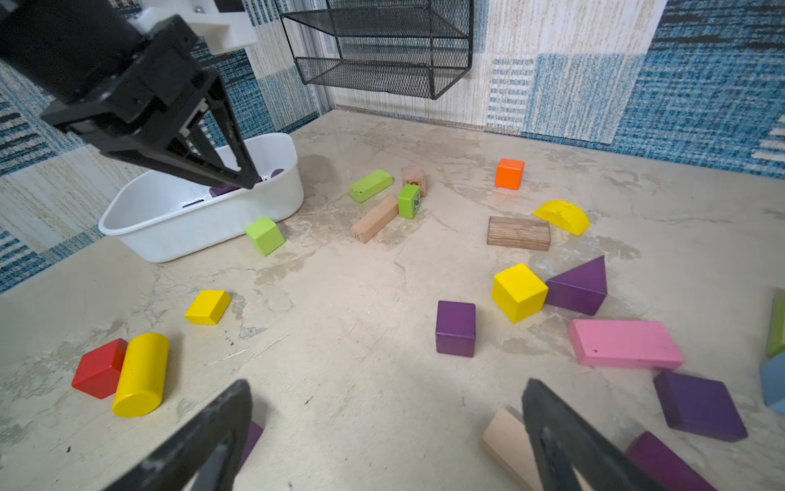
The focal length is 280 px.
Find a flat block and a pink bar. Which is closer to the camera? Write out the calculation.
Flat block: pixel (698, 404), depth ≈ 16.9 cm
Pink bar: pixel (624, 344), depth ≈ 19.8 cm
Depths: 16.9 < 19.8
Closer to the camera: flat block
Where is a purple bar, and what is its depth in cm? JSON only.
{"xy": [663, 463], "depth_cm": 15.3}
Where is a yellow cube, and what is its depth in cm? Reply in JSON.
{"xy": [520, 293], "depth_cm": 22.3}
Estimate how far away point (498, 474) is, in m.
0.171
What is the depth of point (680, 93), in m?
0.349
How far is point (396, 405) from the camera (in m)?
0.207
